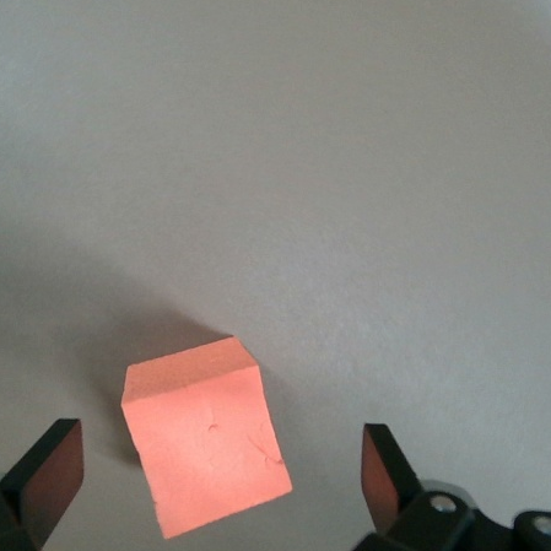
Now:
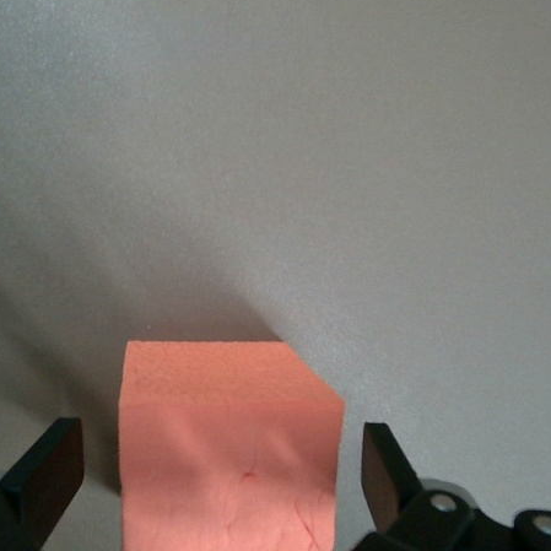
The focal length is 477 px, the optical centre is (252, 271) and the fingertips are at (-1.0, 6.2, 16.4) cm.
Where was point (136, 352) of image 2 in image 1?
[133, 372]
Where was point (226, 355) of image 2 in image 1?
[192, 356]
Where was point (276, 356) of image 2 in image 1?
[226, 348]
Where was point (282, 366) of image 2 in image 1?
[228, 353]
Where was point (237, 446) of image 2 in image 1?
[200, 410]
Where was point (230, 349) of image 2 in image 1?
[195, 352]
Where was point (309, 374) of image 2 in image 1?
[243, 354]
